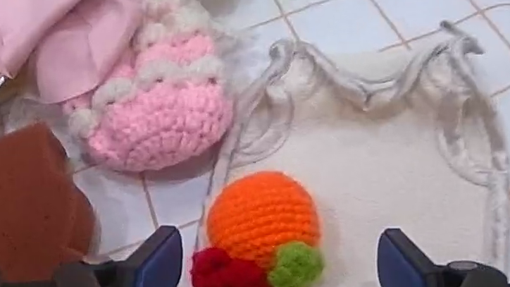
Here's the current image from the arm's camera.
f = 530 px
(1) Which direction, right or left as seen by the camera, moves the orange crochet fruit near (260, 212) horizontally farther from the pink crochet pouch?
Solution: Right.
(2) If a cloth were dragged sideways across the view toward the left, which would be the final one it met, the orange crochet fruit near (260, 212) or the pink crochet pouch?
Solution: The pink crochet pouch.
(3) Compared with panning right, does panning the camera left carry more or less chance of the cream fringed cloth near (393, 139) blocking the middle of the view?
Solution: Less.
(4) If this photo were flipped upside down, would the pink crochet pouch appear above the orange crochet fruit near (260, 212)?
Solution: No.
